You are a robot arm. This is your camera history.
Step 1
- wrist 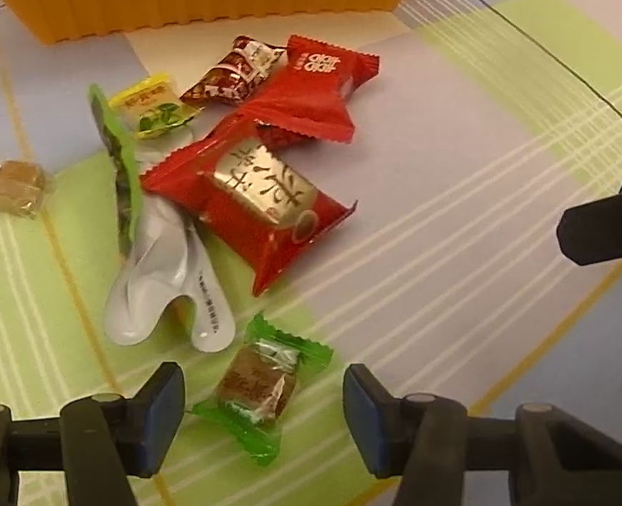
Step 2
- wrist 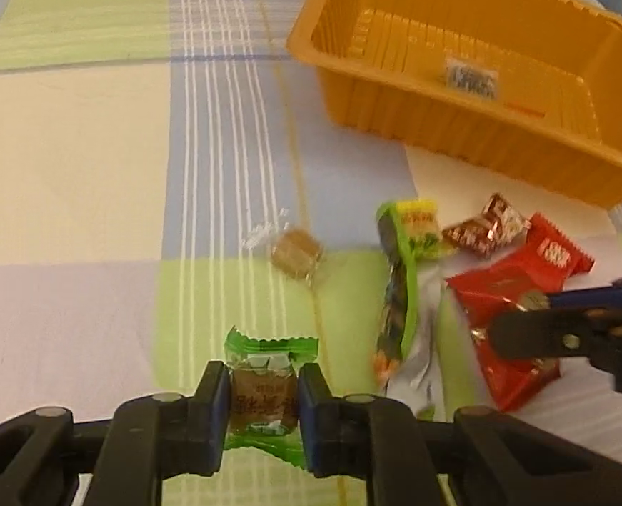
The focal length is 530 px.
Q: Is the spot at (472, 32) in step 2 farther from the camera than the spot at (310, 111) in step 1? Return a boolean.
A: true
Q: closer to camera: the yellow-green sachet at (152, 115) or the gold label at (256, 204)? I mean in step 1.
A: the gold label
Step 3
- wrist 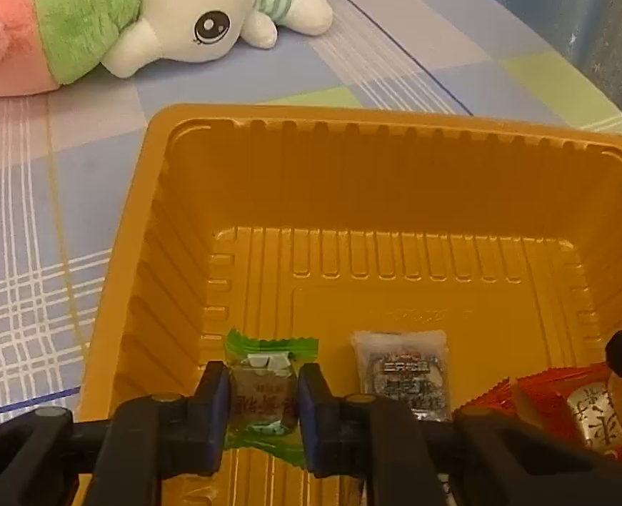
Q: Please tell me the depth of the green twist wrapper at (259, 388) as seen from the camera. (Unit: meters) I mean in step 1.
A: 0.156 metres
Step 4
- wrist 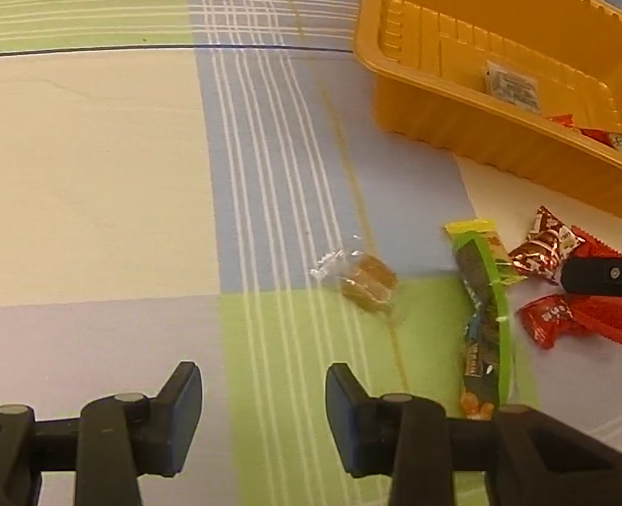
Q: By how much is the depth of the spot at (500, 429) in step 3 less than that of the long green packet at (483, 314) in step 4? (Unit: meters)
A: 0.141 metres
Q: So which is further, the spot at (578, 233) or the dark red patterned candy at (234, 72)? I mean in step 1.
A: the dark red patterned candy at (234, 72)
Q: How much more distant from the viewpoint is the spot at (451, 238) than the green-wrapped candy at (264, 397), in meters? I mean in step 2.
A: 0.145 metres
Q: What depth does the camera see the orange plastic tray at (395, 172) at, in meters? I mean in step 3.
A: 0.273 metres
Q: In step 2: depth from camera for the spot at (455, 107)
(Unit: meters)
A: 0.291 metres
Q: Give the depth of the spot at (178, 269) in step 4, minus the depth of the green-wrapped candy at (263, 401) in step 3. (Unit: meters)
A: 0.091 metres
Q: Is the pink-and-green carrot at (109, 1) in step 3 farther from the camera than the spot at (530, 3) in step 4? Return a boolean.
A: false
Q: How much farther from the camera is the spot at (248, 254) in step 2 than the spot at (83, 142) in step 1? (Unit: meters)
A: 0.051 metres
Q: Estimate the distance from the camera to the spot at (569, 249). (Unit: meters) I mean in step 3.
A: 0.298 metres
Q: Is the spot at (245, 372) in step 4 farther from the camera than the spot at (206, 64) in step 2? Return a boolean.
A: false
